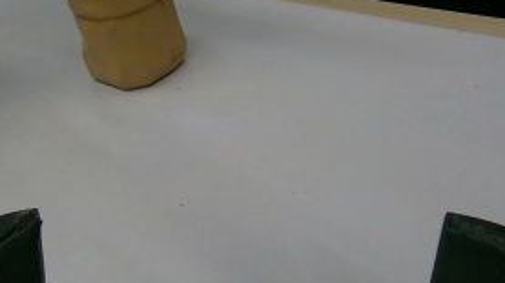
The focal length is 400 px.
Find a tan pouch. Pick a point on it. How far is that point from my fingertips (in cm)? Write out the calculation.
Where the fingertips would meet: at (227, 214), depth ≈ 11.2 cm
Tan pouch: at (124, 15), depth ≈ 27.7 cm
Ahead = object depth - fingertip depth = 27.7 - 11.2 = 16.5 cm
Right of the fingertips ≈ -5.9 cm
Down from the fingertips ≈ -13.0 cm
Distance = sqrt(ahead^2 + right^2 + down^2) = sqrt(16.5^2 + (-5.9)^2 + (-13.0)^2) = 21.8 cm
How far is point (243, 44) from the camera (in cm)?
34.8
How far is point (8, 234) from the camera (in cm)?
7.7
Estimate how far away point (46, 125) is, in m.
0.293
